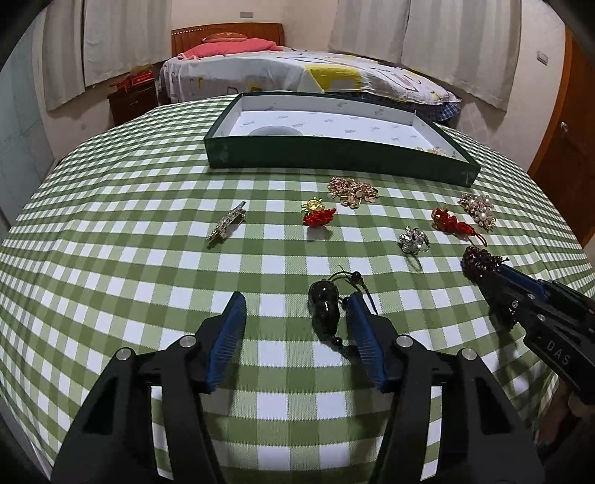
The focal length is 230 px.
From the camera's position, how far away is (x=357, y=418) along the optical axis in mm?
85

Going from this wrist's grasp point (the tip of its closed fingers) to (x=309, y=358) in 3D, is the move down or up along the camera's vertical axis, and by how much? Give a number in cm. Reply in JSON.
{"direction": "down", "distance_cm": 2.6}

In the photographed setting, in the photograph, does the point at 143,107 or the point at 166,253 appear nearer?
the point at 166,253

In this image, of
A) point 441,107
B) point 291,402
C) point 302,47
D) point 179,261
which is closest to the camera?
point 291,402

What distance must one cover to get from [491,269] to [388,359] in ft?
0.446

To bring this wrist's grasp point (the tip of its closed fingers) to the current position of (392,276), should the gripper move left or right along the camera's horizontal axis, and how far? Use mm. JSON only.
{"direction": "right", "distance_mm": 64}

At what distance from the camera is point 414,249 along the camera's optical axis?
15.7cm

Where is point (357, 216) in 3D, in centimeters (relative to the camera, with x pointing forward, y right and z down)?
(18.1, 4.8, -1.9)

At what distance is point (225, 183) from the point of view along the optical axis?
201 millimetres

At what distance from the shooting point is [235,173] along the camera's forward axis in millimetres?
213

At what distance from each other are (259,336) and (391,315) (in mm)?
77

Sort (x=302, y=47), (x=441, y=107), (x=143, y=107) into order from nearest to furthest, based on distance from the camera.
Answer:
(x=441, y=107) → (x=143, y=107) → (x=302, y=47)

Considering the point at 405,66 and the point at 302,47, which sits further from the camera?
the point at 302,47

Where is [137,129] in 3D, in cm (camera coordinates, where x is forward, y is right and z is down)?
(32.4, -31.0, -21.4)

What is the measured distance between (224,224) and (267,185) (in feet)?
0.209

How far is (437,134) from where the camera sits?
0.976 feet

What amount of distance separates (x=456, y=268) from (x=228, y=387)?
0.178 m

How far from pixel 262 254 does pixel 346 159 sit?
0.434 feet

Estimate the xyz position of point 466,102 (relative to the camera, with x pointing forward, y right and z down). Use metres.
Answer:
(1.091, 1.225, -1.002)

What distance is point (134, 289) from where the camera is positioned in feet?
0.404

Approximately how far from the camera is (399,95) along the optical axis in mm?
735

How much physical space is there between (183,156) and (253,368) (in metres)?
0.242

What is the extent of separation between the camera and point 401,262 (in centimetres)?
15.1

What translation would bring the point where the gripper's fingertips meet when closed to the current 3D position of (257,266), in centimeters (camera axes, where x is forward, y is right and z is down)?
(1.4, -2.6, -1.8)

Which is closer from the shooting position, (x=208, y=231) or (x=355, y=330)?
(x=355, y=330)

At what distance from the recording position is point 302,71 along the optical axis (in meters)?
0.480

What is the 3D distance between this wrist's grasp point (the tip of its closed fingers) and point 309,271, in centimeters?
2.2
